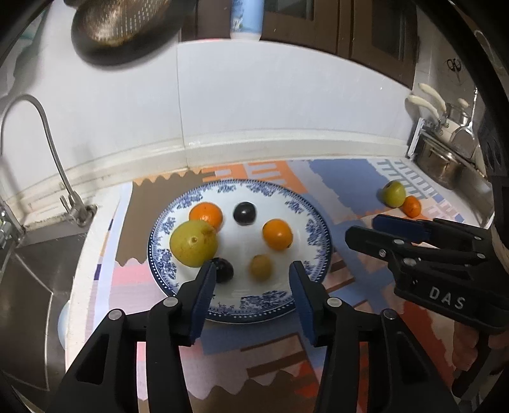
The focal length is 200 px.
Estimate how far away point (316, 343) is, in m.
0.064
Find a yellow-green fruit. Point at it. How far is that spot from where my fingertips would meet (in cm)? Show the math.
Where the fingertips would meet: at (251, 266), depth ≈ 13.1 cm
Yellow-green fruit: at (193, 241), depth ≈ 17.0 cm
Ahead = object depth − fingertip depth = 17.0 − 13.1 = 3.9 cm
Right of the fingertips ≈ -5.2 cm
Down from the fingertips ≈ -1.1 cm
Total distance = √(ahead² + right² + down²) = √(3.9² + (-5.2)² + (-1.1)²) = 6.6 cm
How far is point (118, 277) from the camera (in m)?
0.180
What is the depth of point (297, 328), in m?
0.153
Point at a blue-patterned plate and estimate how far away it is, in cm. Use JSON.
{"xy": [241, 300], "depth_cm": 16.7}
